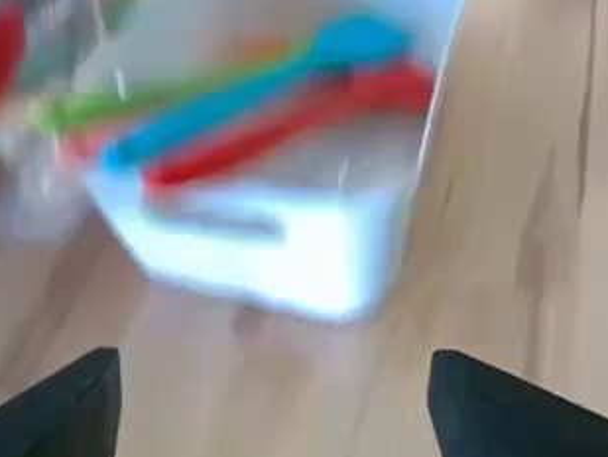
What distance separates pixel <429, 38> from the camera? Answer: 355 mm
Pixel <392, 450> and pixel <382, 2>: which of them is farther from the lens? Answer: Pixel <382, 2>
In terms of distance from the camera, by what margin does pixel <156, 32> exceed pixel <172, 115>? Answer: 52 mm
